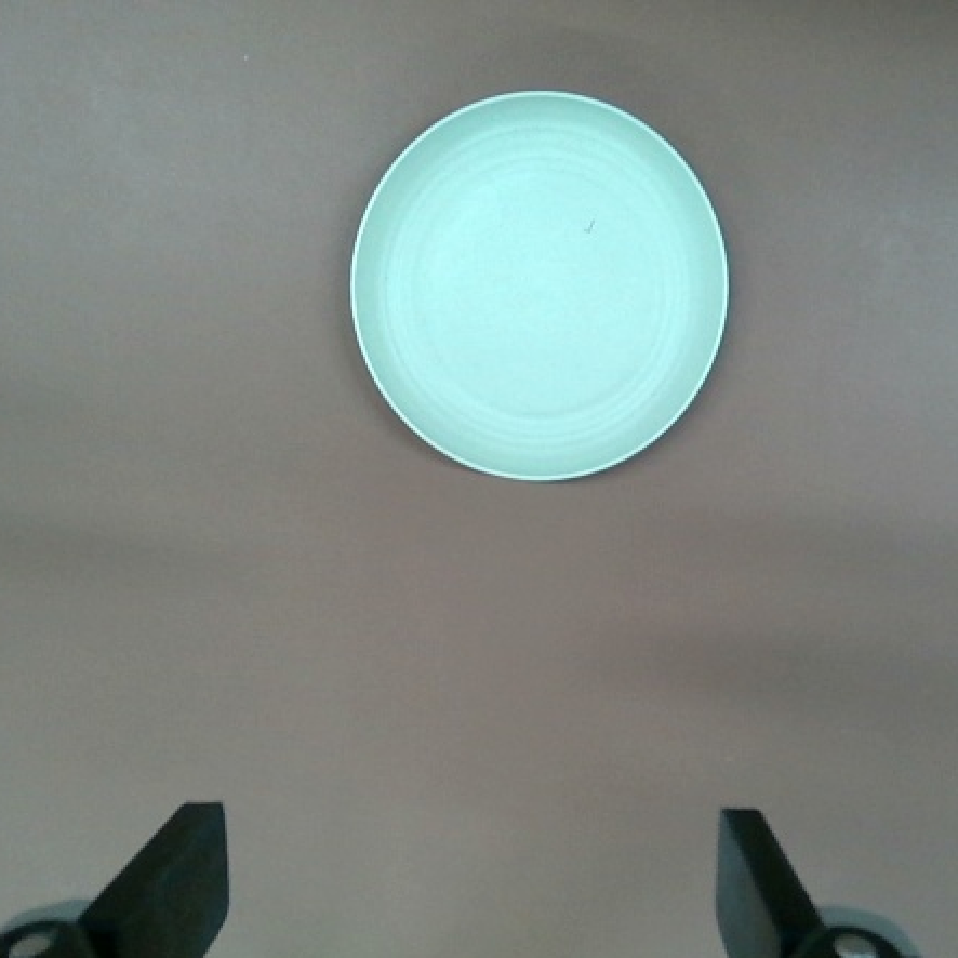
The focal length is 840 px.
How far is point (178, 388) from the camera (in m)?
0.541
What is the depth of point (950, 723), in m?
0.600
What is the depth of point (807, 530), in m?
0.565
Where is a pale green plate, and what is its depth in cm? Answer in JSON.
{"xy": [539, 282], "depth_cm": 52.1}
